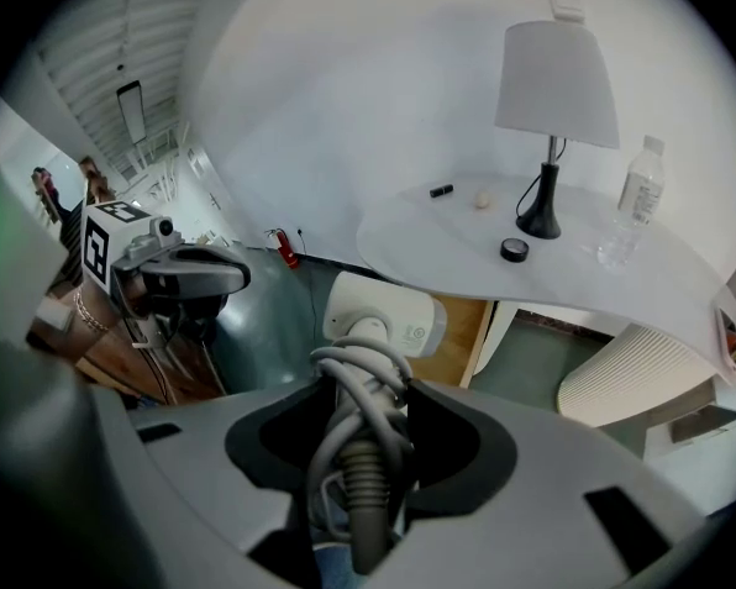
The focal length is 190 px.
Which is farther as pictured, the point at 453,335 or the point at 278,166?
the point at 278,166

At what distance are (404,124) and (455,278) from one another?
0.70 metres

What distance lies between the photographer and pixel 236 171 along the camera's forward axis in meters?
1.48

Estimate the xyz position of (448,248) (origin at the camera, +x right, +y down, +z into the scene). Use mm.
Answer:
(159, -90, 342)

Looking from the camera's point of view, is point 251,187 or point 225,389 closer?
point 225,389

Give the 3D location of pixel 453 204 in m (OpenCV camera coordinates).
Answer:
(0.234, -0.247, 0.451)

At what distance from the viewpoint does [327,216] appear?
50.40 inches

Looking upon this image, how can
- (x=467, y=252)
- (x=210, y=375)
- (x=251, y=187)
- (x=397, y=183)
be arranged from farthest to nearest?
(x=251, y=187) > (x=210, y=375) > (x=397, y=183) > (x=467, y=252)

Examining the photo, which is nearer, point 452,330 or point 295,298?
point 452,330

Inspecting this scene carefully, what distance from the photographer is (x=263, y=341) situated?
4.682ft

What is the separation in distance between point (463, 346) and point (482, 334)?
0.334 ft

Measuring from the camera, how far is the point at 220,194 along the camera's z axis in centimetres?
213.6

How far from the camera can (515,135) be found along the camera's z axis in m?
0.39

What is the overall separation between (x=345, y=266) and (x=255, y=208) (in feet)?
4.23

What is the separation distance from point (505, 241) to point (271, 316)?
176.5 centimetres

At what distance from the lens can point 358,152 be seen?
0.78 meters

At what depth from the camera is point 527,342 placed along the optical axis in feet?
2.63

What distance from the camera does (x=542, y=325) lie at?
2.655 ft

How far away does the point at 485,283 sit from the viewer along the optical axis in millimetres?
262

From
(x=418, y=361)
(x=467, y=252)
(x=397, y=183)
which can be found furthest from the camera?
(x=397, y=183)

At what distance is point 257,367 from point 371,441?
1529mm

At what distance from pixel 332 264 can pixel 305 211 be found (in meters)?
0.56

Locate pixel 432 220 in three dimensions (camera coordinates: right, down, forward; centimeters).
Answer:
(15.9, -18.3, 42.7)
